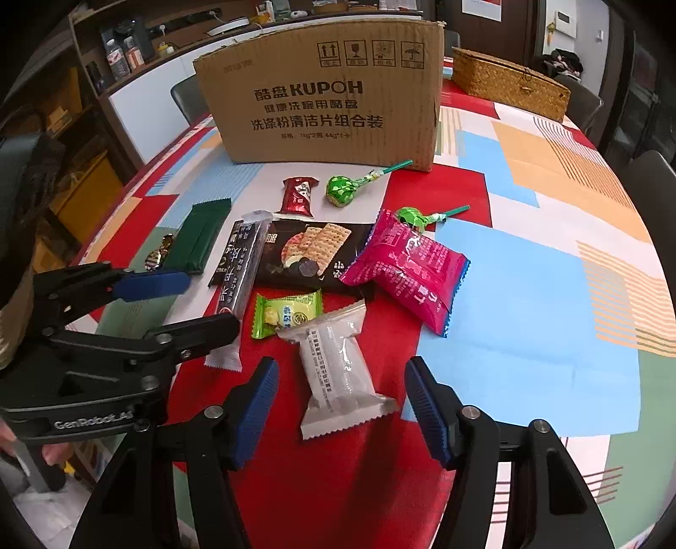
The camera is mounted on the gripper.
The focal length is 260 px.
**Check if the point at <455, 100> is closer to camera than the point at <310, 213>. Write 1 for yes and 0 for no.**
0

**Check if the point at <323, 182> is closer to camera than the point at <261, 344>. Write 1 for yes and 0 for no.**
0

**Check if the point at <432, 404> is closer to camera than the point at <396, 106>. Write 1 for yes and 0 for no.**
1

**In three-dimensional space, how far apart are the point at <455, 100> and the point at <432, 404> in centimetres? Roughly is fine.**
49

